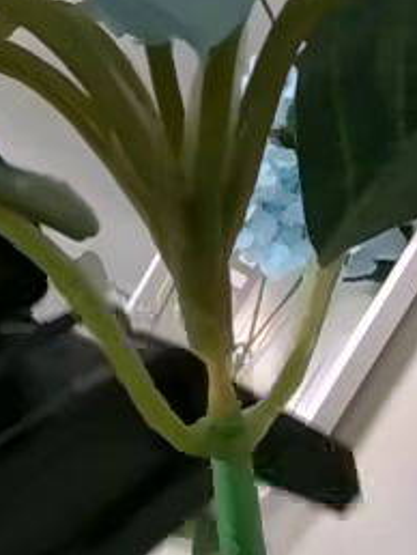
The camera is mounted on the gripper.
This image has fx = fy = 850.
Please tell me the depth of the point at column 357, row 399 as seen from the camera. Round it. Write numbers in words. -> twenty-six inches
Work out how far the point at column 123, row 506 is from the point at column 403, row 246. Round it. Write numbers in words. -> eighteen inches
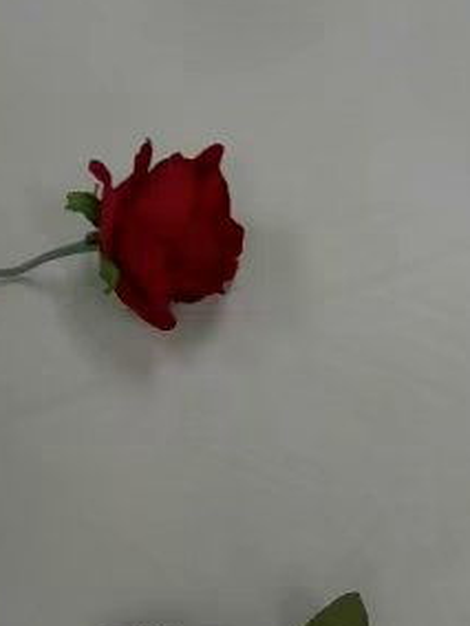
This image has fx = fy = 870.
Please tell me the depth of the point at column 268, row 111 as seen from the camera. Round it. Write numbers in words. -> twenty-one inches
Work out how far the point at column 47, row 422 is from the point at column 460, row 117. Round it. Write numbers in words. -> twelve inches
